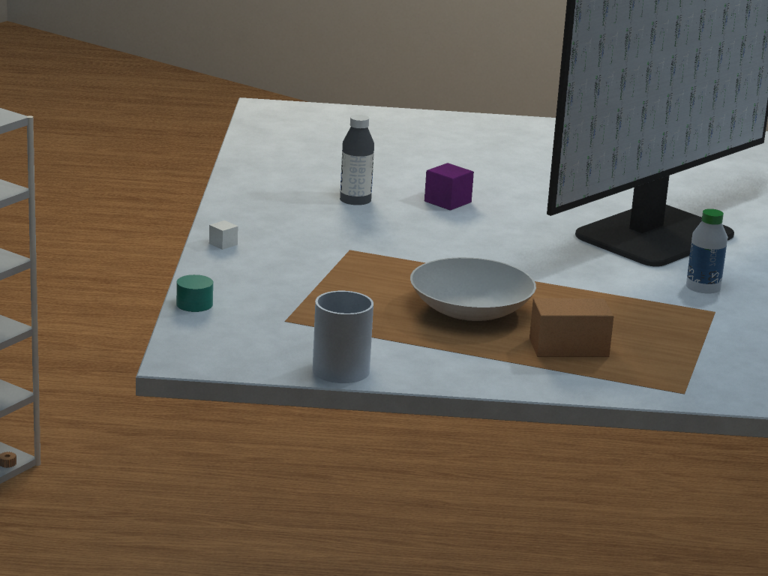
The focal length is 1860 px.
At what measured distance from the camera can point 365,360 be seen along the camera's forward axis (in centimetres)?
239.5

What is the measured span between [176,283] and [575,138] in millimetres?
611

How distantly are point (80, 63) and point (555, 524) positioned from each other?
3.18 metres

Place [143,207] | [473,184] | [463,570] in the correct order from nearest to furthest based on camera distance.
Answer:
[473,184] → [463,570] → [143,207]

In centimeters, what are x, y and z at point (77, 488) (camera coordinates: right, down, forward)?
(-59.8, 39.2, 363.9)

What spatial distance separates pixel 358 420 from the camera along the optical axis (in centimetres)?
396.7

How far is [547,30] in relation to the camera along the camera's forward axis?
5391mm

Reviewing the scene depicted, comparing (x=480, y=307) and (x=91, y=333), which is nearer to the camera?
(x=480, y=307)

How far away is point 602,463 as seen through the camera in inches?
151.48

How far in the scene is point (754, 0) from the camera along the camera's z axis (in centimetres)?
290.7

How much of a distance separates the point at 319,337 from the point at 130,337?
6.463ft

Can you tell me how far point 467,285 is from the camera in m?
2.68

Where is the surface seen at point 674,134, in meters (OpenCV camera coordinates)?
(0.447, -0.236, 2.866)

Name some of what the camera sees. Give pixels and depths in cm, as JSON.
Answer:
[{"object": "bottle", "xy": [357, 163], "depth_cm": 295.3}, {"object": "cylinder", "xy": [194, 293], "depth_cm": 255.7}]

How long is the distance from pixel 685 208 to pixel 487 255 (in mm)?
416

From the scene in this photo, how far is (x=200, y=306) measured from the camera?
101.06 inches

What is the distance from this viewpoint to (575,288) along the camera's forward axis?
2715 millimetres
